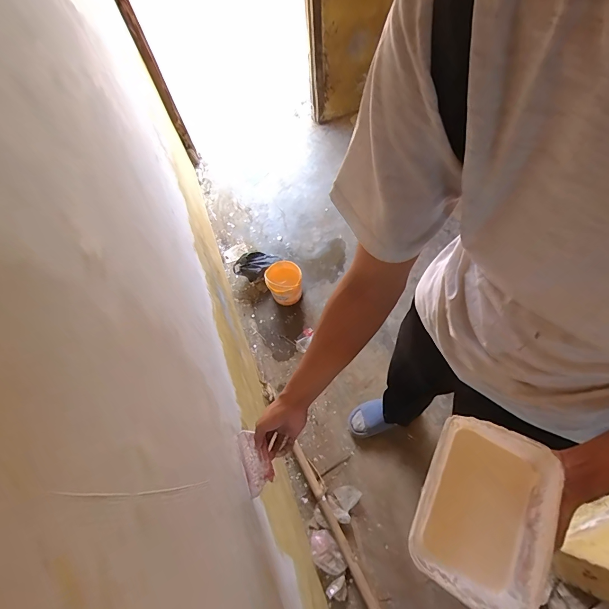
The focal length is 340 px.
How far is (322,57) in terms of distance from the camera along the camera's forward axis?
1.779 m

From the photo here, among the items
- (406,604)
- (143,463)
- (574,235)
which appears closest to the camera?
(574,235)

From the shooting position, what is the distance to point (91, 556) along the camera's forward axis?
0.735 ft

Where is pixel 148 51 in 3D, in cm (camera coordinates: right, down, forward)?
(-62.7, -101.7, 136.3)

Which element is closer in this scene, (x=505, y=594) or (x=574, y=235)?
(x=574, y=235)

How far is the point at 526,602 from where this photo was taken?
0.316m

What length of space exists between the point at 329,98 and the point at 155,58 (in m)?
0.938

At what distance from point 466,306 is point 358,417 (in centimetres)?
92.6

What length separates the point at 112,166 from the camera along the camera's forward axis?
69.7 cm

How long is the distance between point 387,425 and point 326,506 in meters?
0.351

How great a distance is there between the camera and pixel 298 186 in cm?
184.0

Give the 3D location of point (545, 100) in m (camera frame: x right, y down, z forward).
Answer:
(0.134, -0.113, 0.188)

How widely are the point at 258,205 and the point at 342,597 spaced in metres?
1.642

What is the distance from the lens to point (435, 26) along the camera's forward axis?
0.207 metres

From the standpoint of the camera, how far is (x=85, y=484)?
9.72 inches

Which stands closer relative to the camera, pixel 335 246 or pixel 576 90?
pixel 576 90

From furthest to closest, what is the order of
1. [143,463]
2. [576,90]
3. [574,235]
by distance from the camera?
[143,463]
[574,235]
[576,90]

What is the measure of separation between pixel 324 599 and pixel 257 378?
2.452ft

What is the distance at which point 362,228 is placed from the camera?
36.5 centimetres

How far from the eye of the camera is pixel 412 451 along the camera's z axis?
1.254 meters

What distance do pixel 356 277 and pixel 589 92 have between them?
0.297 meters

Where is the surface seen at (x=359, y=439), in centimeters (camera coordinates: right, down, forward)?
(20.6, 50.5, 126.8)

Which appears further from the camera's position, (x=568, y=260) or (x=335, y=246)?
(x=335, y=246)
